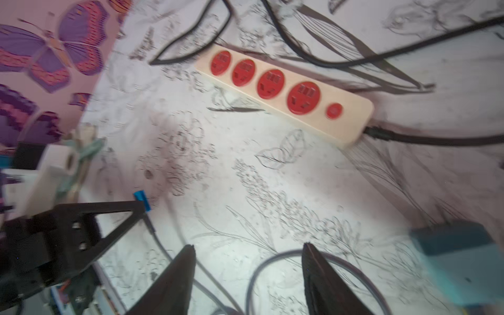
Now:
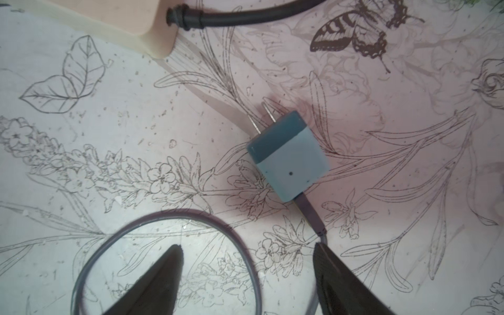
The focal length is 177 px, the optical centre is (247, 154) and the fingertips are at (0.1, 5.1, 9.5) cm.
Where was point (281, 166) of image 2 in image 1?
[457, 269]
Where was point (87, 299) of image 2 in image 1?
[254, 291]
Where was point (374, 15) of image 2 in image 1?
out of view
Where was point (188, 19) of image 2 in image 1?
[381, 134]
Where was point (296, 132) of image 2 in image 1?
[482, 245]
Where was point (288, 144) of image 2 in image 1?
[470, 252]
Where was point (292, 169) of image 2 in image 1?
[471, 276]
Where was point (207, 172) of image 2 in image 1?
[365, 240]
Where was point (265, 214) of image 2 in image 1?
[419, 303]
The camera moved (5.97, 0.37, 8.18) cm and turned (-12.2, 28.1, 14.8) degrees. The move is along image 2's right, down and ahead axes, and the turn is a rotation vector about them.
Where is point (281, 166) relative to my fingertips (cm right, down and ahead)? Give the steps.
In image 1: (457, 269)
Lens distortion: small
Without the rotation = (457, 269) rotated by (12.2, -28.1, -14.8) degrees = (321, 168)
Disparity in x = 321 − 281 = 40 px
Pixels from centre = 321 − 247 = 74 px
Depth = (focal length × move right − pixels from centre × move ahead) / disparity = (177 × 5.97 − 74 × 8.18) / 40 = (1056.69 − 605.32) / 40 = 451.37 / 40 = 11.3 cm
Right of the camera = (x − centre x) × depth / focal length = (281 − 247) × 11.3 / 177 = 2.2 cm
Down from the camera = (y − centre y) × depth / focal length = (166 − 154) × 11.3 / 177 = 0.8 cm
From the fingertips = (right, down, depth) − fingertips = (2.2, 0.8, 11.3) − (0.1, 5.1, 9.5) = (2.1, -4.3, 1.8) cm
Between the fingers? no
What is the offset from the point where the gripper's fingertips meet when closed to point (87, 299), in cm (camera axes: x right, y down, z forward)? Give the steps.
In image 1: (254, 291)
Lens distortion: small
Without the rotation = (254, 291) rotated by (12.2, -28.1, -14.8) degrees = (197, 249)
Disparity in x = 197 − 87 = 110 px
Pixels from centre = 197 − 247 = -50 px
Depth = (focal length × move right − pixels from centre × move ahead) / disparity = (177 × 5.97 − (-50) × 8.18) / 110 = (1056.69 − (-409)) / 110 = 1465.69 / 110 = 13.3 cm
Right of the camera ≈ -12.0 cm
Down from the camera ≈ 10.1 cm
From the fingertips = (right, down, depth) − fingertips = (-12.0, 10.1, 13.3) − (0.1, 5.1, 9.5) = (-12.1, 5.0, 3.8) cm
Between the fingers? no
